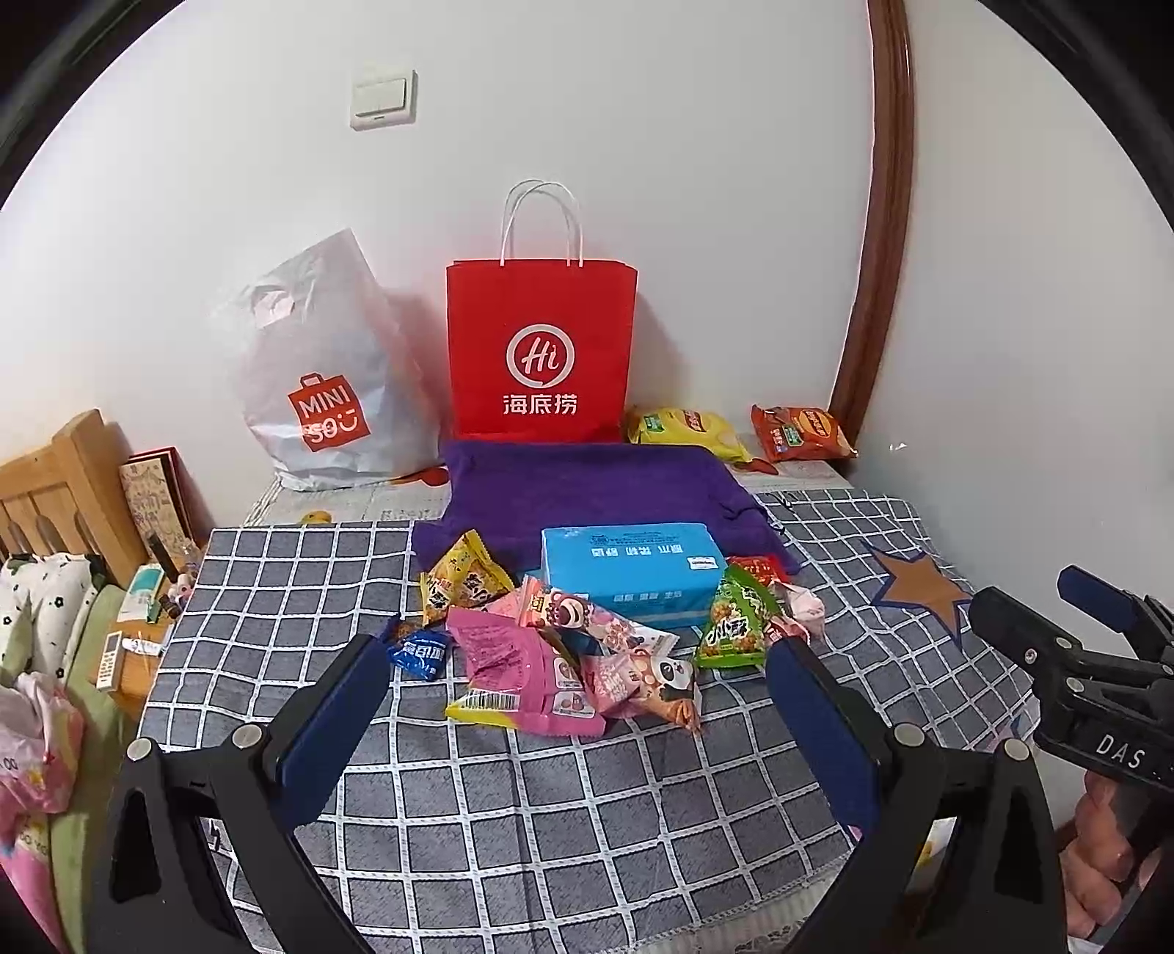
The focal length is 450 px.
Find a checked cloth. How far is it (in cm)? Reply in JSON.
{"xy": [514, 808], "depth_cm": 23.4}
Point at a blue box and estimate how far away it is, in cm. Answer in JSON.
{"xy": [632, 569], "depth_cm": 35.9}
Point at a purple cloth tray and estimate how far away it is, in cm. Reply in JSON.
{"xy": [588, 485], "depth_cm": 56.7}
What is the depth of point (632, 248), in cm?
56.4
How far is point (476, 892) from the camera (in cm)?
18.9
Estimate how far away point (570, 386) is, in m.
0.568
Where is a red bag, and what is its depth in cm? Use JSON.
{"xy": [541, 353], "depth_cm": 53.8}
